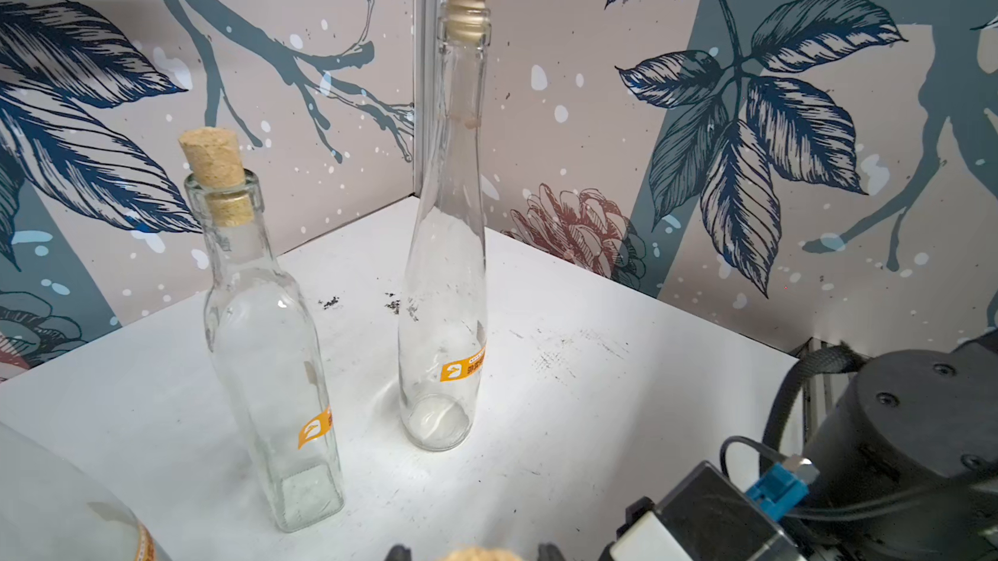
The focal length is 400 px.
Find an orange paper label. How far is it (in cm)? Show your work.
Location: (460, 368)
Edges: (440, 377), (484, 358)
Size in pixels = √((484 − 440)² + (377 − 358)²) = 48 px
True size ≈ 4.0 cm
Distance from the camera = focal length × true size ÷ size in pixels = 400 × 4.0 ÷ 48 = 33.3 cm
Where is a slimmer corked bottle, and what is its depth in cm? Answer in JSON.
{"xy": [259, 322], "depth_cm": 20.7}
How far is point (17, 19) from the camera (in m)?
0.344
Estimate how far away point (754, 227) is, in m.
0.562
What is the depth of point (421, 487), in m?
0.363
